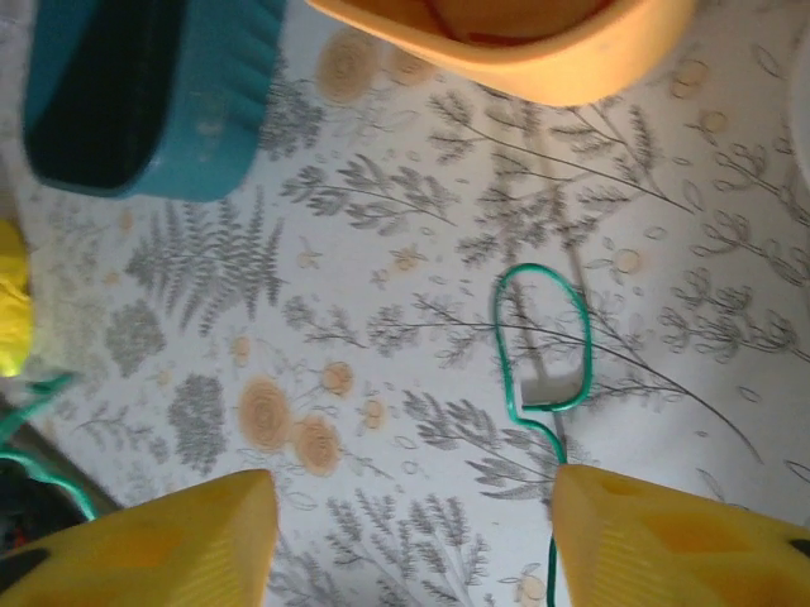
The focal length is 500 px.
Query: quick depth q: does the orange bin at (584, 62) need to go farther from the cam or closer to the cam to get to the teal bin at (147, 91)?
Result: Farther
Query: Is the teal bin at (147, 91) sitting left or right of the orange bin at (584, 62) in the photo?
Result: Left
